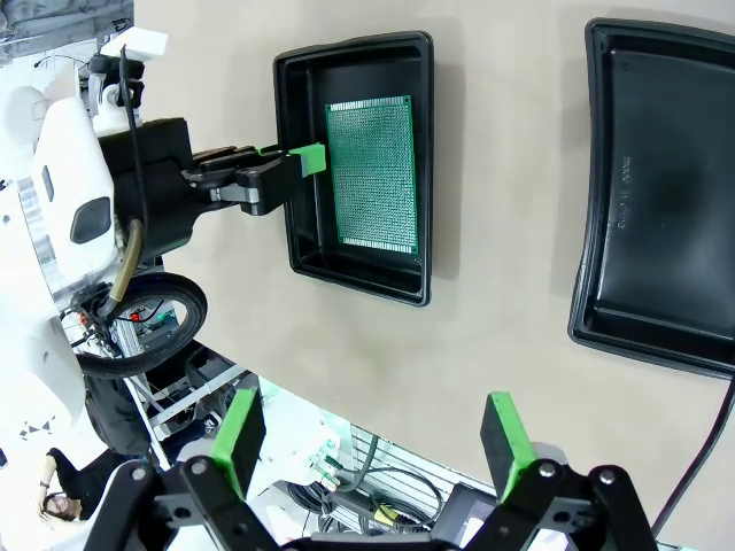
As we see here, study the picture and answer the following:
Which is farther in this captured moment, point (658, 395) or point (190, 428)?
point (190, 428)

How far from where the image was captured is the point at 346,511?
845mm

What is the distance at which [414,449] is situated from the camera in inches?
16.00

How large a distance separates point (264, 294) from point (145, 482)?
1.266 ft

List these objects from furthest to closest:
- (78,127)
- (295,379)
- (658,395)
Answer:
(295,379) → (658,395) → (78,127)

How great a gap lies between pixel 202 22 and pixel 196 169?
25.1 centimetres

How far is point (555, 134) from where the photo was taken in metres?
0.223

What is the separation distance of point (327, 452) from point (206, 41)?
677 mm

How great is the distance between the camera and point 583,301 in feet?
0.720

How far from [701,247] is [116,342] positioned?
1.848 metres

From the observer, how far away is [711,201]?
6.88 inches

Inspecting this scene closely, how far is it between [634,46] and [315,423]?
0.700 metres

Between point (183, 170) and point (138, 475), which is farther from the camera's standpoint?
point (183, 170)

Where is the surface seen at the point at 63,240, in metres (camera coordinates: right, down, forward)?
(-0.147, -0.022, 0.160)

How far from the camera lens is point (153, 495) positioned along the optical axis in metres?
0.083

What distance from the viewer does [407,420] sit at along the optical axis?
0.396m

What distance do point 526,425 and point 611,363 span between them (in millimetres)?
95

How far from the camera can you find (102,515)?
6.9cm

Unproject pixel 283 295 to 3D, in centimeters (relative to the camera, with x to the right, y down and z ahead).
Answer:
(-9.1, 1.1, 43.9)

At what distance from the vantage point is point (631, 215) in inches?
8.26

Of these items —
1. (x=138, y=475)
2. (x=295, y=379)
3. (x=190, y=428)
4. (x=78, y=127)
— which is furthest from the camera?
(x=190, y=428)

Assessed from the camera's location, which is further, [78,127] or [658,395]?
[658,395]

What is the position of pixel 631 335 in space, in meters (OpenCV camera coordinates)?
(0.161, 0.031, 0.214)
